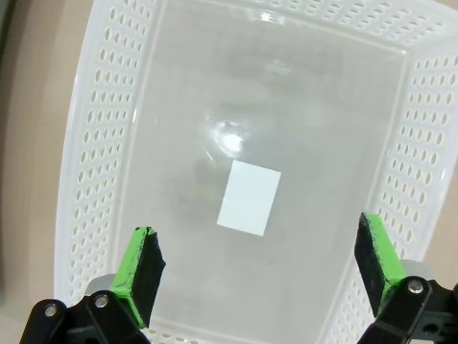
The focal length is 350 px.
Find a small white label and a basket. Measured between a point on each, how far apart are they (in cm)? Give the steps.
Small white label: at (253, 184), depth: about 25.3 cm
Basket: at (269, 92), depth: about 24.4 cm
Difference in the image plane: about 6.6 cm
Depth difference = 25.3 - 24.4 = 0.9 cm
Distance = sqrt(difference in the image plane^2 + depth difference^2) = sqrt(6.6^2 + 0.9^2) = 6.7 cm
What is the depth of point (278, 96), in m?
0.244
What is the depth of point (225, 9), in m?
0.236
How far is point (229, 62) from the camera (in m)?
0.241
